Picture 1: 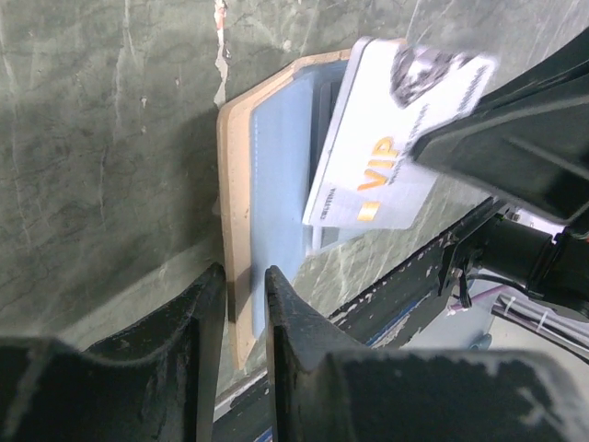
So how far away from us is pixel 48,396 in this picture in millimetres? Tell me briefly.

About 33 mm.

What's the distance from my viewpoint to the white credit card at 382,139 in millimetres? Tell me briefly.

I'd estimate 168 mm.

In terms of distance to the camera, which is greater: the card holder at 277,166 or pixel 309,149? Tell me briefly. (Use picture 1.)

Farther: pixel 309,149

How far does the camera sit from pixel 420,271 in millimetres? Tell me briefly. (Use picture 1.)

It's roughly 383 mm from the lens.

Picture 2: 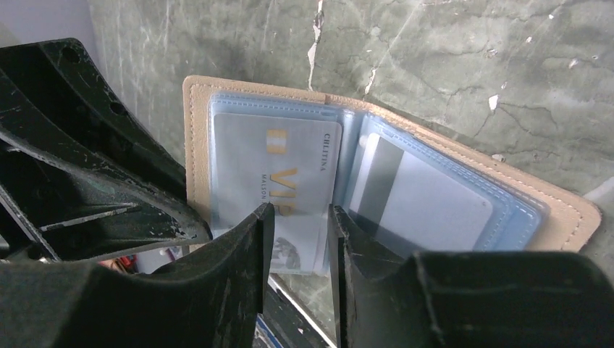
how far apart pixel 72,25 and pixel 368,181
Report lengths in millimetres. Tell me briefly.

About 568 mm.

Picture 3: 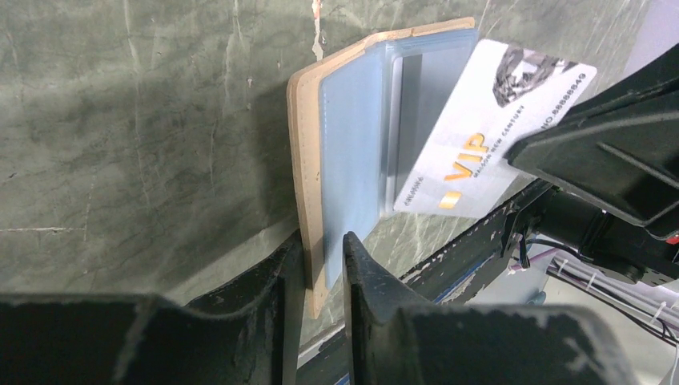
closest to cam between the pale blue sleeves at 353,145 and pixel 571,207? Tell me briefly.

The pale blue sleeves at 353,145 sits closer.

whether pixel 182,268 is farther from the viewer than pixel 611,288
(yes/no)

no

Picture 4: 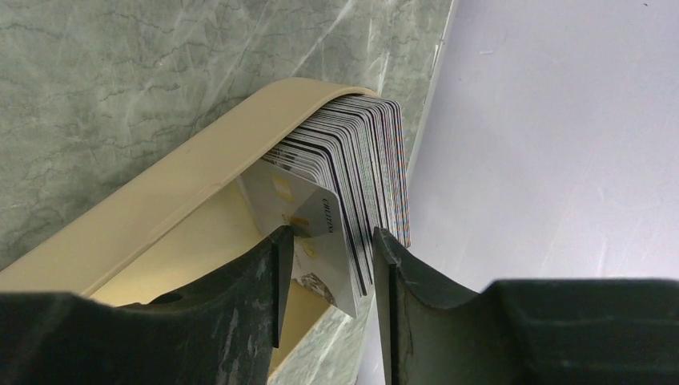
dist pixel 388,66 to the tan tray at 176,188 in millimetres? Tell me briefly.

roughly 154 mm

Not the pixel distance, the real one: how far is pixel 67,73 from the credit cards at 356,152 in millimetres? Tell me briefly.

It comes to 94 mm.

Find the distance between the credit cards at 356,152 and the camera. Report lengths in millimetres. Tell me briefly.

The credit cards at 356,152 sits about 129 mm away.

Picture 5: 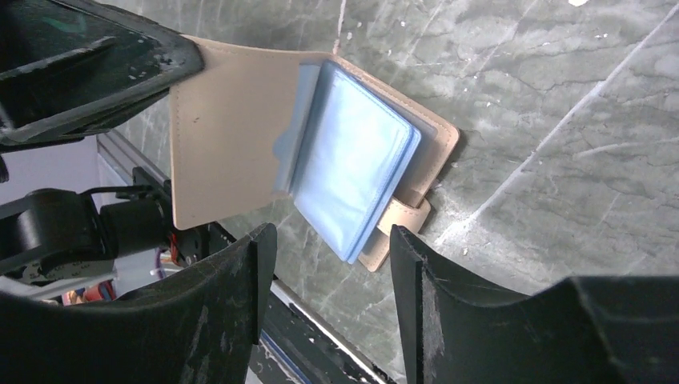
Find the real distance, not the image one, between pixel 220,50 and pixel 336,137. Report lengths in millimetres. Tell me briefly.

They're about 72 mm apart.

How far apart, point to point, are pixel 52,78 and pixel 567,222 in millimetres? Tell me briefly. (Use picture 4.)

Straight line: 303 mm.

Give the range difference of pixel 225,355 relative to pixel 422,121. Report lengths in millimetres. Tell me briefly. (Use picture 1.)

41 mm behind.

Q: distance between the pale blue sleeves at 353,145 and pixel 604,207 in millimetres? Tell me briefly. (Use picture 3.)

About 126 mm apart.

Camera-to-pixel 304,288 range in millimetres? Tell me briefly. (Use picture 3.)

146 mm, roughly.

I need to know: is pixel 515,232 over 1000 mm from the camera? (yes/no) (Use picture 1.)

no

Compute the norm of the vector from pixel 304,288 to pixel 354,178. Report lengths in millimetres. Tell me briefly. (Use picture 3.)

My estimate is 53 mm.

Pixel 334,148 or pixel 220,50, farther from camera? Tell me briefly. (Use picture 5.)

Pixel 334,148 is farther.

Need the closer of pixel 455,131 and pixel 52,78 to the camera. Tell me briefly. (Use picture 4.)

Looks like pixel 52,78.

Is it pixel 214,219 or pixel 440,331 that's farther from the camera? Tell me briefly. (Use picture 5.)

I'd go with pixel 214,219.

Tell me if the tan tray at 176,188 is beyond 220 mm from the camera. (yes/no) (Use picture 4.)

no

